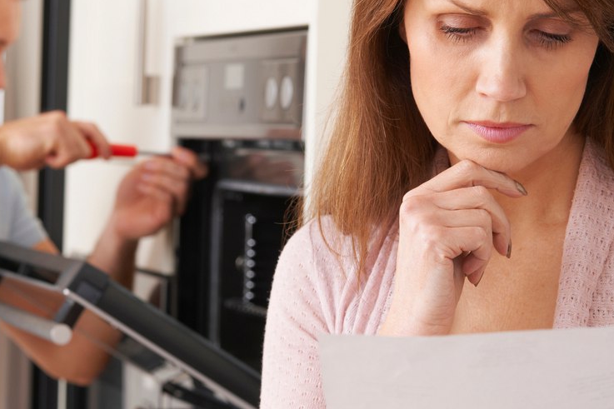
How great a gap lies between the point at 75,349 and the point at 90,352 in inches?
1.0

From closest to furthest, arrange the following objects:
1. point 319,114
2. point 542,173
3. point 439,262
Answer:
point 439,262, point 542,173, point 319,114

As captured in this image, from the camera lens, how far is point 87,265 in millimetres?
1365

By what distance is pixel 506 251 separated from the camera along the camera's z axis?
31.4 inches

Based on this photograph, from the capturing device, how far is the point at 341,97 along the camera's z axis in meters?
1.02

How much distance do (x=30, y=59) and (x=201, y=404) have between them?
69cm

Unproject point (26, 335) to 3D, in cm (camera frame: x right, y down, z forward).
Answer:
(-45, 21, 180)

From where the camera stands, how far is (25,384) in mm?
1919

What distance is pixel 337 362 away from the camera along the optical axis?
597 millimetres

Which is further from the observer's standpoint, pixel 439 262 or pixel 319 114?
pixel 319 114

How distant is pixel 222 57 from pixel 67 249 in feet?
2.09

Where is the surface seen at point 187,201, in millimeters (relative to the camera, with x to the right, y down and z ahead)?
(-178, -5, 1671)

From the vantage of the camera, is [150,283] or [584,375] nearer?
[584,375]

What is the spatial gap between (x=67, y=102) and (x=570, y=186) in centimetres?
122

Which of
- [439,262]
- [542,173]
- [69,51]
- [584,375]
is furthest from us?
[69,51]

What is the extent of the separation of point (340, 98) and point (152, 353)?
25.1 inches

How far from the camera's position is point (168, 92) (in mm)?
1673

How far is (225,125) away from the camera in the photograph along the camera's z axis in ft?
5.02

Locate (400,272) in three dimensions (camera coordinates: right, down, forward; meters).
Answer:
(0.06, 0.05, 0.79)

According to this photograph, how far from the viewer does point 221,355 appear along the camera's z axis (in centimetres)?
138

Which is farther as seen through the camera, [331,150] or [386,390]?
[331,150]

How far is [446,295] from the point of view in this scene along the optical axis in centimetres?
77

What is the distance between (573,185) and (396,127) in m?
0.16
